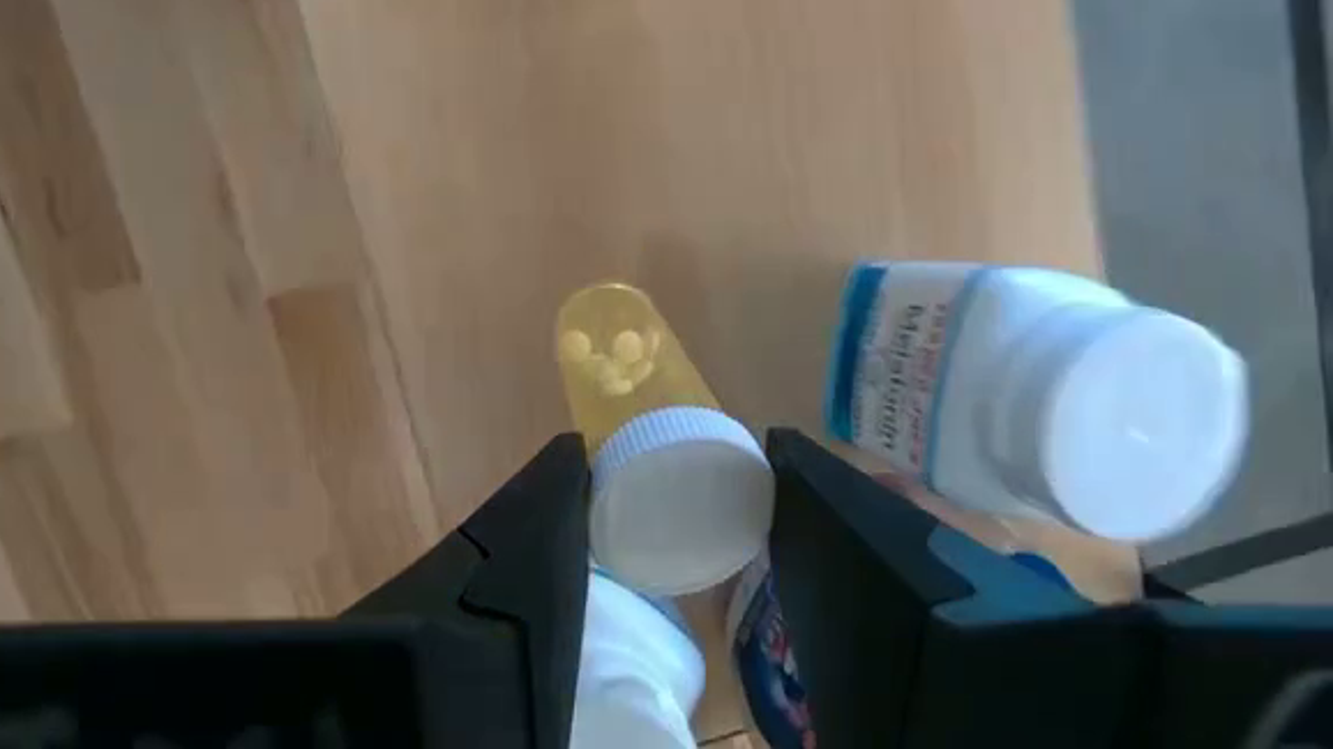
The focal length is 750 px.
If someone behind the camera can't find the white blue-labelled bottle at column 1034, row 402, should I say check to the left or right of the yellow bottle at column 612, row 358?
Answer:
right
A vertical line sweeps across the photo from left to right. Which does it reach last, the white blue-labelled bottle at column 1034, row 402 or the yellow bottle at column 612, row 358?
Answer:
the white blue-labelled bottle
